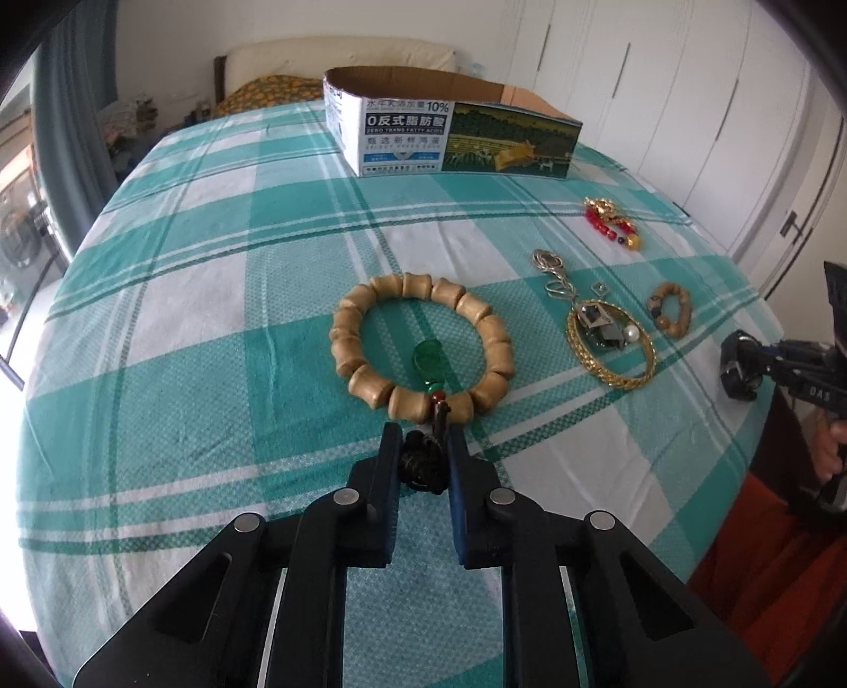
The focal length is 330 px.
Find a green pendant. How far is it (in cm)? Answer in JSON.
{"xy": [427, 356], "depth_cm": 15.4}
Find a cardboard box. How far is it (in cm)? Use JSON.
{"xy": [395, 120], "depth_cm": 23.7}
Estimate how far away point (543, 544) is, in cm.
6.0
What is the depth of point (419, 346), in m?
0.157
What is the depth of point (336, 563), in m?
0.059
